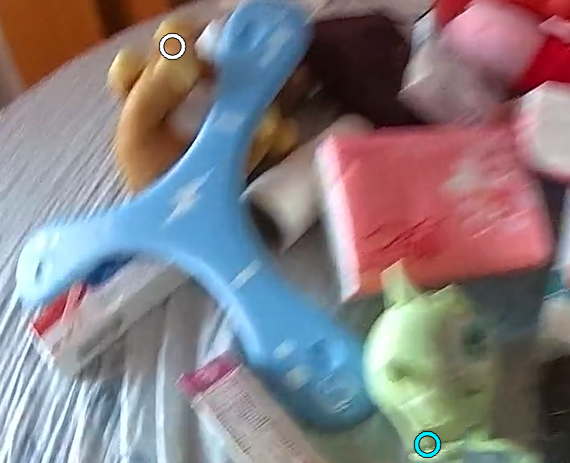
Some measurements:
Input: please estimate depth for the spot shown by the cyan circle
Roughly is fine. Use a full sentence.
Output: In this image, the depth of the spot shown by the cyan circle is roughly 0.20 meters.
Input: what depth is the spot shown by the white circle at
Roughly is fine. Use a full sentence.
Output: The estimated depth of the spot shown by the white circle from the camera is 0.33 meters.
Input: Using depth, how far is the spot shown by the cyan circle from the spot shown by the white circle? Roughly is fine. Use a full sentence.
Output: Taking depth into account, the spot shown by the cyan circle and the spot shown by the white circle are 0.30 meters apart.
